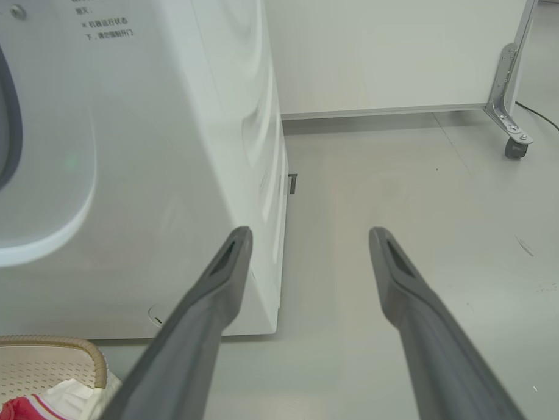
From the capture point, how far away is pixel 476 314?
417mm

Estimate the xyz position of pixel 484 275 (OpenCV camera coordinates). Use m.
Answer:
(0.342, 0.108, 0.464)

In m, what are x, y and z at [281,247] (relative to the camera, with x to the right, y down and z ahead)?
(0.004, 0.068, 0.540)

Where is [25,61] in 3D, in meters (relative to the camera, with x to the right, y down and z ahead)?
(-0.170, -0.099, 0.208)

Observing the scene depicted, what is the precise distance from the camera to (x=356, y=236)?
0.572 m

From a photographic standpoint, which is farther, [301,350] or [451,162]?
[451,162]

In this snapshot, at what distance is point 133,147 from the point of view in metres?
0.229

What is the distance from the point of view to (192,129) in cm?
21.8

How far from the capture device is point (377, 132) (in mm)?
869

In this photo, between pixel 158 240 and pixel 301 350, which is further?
pixel 301 350

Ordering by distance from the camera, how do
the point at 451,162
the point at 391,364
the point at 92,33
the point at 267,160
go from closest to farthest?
the point at 92,33
the point at 391,364
the point at 267,160
the point at 451,162

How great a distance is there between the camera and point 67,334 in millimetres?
421

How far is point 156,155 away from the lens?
0.233 metres

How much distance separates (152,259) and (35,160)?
0.129 m

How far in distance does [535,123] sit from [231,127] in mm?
946

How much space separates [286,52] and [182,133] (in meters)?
0.614

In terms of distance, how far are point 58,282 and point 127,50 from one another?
0.281 m

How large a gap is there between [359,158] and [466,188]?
0.265 meters

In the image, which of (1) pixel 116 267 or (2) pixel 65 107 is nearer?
(2) pixel 65 107

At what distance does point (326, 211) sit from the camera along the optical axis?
0.639 metres

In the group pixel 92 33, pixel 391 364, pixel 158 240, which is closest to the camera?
pixel 92 33

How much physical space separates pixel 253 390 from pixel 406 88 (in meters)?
0.758

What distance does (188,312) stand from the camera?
7.3 cm
